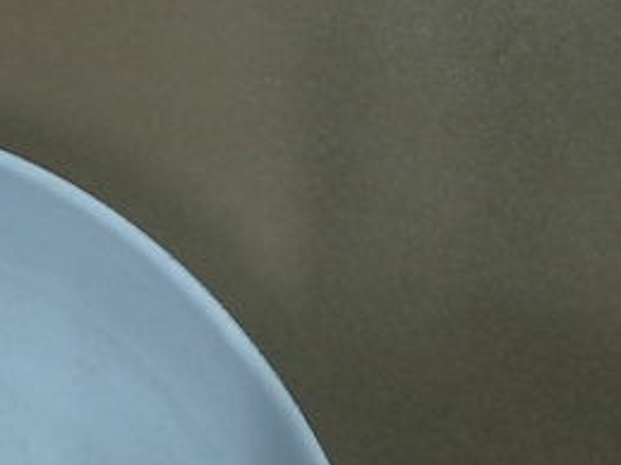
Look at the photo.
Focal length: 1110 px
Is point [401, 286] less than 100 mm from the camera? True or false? False.
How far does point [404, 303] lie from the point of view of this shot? 7.8 in.
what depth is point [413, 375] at 7.7 in.
